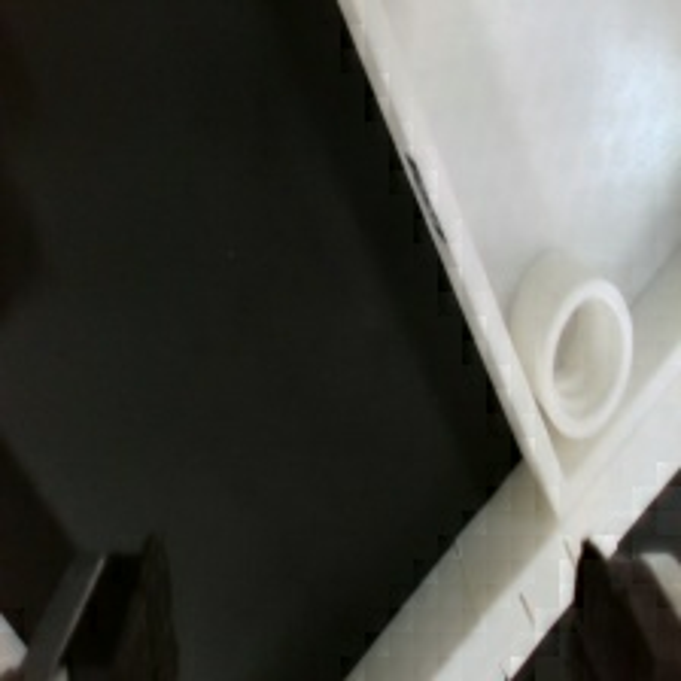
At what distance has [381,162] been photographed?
173 mm

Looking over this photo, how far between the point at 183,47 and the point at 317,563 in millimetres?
123

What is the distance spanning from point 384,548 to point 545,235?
0.096 m

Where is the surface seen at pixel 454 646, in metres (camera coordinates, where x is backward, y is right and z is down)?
(-0.185, 0.042, 0.067)

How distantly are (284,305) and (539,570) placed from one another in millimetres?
111

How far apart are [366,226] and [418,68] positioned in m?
0.036

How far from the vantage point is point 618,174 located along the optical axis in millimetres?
181

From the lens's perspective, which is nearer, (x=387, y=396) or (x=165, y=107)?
(x=165, y=107)

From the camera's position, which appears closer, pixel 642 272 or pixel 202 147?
pixel 202 147

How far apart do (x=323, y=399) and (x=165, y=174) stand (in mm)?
74

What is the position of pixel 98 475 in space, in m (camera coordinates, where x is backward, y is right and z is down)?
(-0.184, -0.094, 0.030)

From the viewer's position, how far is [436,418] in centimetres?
19.5

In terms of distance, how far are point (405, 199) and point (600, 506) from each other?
0.096 meters

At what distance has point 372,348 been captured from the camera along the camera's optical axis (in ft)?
0.611

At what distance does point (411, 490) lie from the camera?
20.0cm

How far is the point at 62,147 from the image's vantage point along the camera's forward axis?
6.37 inches

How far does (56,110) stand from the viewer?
0.523 feet

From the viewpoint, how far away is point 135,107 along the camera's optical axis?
6.36 inches

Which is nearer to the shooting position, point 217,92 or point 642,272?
point 217,92

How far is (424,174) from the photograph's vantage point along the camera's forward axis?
146 millimetres

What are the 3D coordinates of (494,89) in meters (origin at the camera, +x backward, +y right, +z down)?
(-0.170, 0.053, -0.049)
